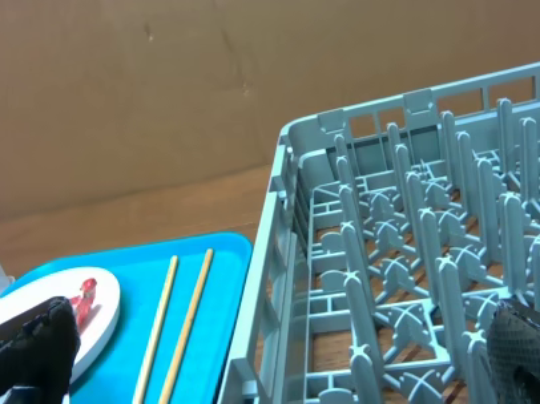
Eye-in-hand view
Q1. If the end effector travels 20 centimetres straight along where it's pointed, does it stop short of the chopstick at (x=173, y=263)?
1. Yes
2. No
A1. 1.

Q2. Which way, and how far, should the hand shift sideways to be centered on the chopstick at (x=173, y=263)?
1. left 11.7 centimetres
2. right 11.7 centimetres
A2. 1.

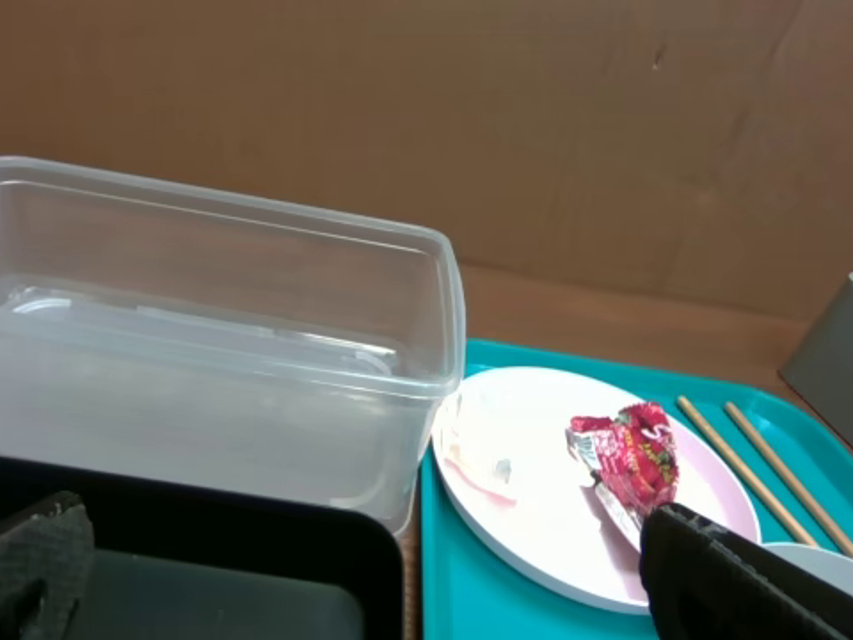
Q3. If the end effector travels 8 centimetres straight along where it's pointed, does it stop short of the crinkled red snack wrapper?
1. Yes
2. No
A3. 1.

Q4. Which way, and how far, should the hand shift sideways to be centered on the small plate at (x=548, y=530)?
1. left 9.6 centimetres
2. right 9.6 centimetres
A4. 2.

